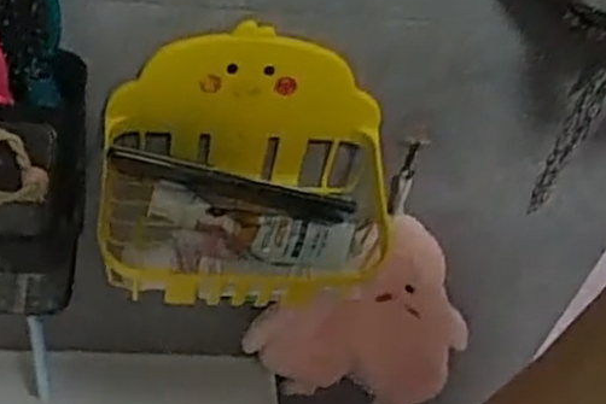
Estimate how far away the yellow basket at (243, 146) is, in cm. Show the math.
Edge pixels: (102, 162), (384, 162)
Real size ≈ 18.7 cm
Size in the image = 384 − 102 = 282 px
Focal length ≈ 800 px
Distance from the camera = focal length × real size / size in the image = 800 × 18.7 / 282 = 53.0 cm
